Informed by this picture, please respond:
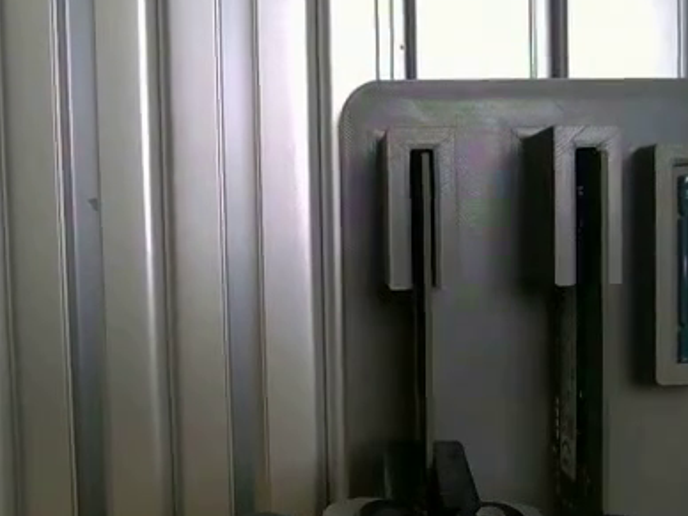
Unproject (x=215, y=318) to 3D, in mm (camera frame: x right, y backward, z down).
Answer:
(-33, -179, 15)

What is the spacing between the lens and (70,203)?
179 millimetres

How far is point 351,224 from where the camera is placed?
0.174 metres

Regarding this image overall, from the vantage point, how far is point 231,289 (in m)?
0.180

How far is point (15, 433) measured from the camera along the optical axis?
179mm

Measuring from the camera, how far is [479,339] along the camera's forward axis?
172 mm

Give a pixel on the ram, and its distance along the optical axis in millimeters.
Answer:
(421, 311), 160 millimeters

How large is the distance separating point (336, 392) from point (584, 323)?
64 mm

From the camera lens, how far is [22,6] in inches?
6.94

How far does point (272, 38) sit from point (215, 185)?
0.131 feet

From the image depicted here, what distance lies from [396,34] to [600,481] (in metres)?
0.120

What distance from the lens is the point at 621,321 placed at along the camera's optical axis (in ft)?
0.564

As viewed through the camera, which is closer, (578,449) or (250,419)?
(578,449)

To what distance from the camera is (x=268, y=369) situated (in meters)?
0.179

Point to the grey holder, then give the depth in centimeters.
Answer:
[493,378], 17.2 centimeters

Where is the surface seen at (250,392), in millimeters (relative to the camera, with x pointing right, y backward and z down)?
(-24, -180, 35)

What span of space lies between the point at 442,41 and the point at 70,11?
0.095m
